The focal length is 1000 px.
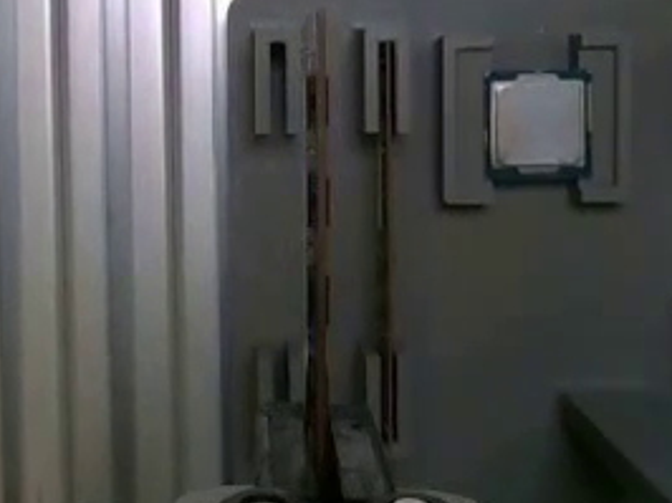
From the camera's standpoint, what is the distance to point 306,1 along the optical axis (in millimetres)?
338

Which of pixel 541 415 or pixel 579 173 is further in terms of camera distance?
pixel 541 415

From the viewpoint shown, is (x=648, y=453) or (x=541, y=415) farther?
(x=541, y=415)

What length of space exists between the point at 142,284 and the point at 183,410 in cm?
4.8

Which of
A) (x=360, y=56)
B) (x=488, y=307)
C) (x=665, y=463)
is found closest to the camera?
(x=665, y=463)

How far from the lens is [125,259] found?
1.163ft

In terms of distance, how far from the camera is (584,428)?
1.162ft

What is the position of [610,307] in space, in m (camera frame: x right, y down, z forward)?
(0.096, 0.019, 0.368)

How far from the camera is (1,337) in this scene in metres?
0.355

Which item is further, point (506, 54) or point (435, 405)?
point (435, 405)

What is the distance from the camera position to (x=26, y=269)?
35.1 cm

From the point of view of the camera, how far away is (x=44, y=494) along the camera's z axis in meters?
0.366

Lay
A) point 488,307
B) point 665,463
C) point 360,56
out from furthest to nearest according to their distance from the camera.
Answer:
1. point 488,307
2. point 360,56
3. point 665,463

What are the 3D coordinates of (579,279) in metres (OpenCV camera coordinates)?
(0.085, 0.009, 0.365)

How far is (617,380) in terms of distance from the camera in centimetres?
37.3

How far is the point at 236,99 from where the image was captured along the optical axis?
1.123ft

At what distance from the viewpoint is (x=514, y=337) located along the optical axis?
1.202 ft

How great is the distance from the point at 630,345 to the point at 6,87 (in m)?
0.240

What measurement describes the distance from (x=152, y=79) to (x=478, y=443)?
173 mm

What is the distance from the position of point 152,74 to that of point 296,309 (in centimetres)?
9.7

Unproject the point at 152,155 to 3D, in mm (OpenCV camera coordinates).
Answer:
(-65, -34, 349)

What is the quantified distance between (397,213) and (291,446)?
0.209 meters

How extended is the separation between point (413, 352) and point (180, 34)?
0.456 feet
